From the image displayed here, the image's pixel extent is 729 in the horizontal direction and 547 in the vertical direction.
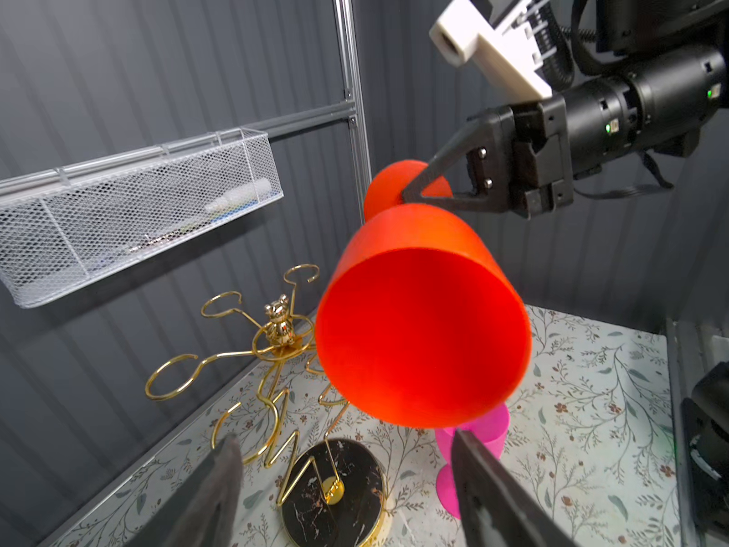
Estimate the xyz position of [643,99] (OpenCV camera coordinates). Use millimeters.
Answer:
(176, -103, 205)

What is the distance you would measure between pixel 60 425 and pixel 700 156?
1.118 metres

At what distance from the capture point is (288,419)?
581 mm

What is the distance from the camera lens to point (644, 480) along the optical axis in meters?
0.436

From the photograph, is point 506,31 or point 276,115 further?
point 276,115

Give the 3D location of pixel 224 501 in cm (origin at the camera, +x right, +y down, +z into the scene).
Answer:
(-3.7, 5.6, 7.9)

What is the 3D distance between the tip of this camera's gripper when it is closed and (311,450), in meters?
0.473

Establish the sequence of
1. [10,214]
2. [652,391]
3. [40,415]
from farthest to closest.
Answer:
[652,391] > [40,415] > [10,214]

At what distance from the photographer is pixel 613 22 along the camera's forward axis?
20.3cm

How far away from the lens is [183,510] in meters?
0.062

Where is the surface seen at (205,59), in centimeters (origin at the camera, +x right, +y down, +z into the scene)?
(-28.5, -35.7, 53.0)

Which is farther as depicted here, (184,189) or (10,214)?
(184,189)

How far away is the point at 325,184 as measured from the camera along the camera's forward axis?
0.843 m

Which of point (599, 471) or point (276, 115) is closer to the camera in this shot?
point (599, 471)

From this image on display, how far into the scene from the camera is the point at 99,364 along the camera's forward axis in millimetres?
487

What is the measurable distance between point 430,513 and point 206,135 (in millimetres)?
683

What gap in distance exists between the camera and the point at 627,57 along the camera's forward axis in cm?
21.5

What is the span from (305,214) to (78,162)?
0.464 m

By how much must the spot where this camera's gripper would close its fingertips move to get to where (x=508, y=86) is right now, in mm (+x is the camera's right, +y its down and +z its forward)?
(104, -171, 123)

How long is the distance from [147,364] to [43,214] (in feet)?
1.073

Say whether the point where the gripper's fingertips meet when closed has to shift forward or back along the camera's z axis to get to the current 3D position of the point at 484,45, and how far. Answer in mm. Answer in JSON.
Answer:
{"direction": "forward", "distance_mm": 109}

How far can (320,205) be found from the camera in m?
0.842

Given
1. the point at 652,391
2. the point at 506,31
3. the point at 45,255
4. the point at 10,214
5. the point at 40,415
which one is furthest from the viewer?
the point at 652,391

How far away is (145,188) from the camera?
0.420 meters

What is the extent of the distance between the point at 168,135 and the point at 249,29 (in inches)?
10.29

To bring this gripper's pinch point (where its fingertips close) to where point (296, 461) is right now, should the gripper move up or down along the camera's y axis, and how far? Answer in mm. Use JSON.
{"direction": "down", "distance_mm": 234}

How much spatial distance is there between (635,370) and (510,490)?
68.5 centimetres
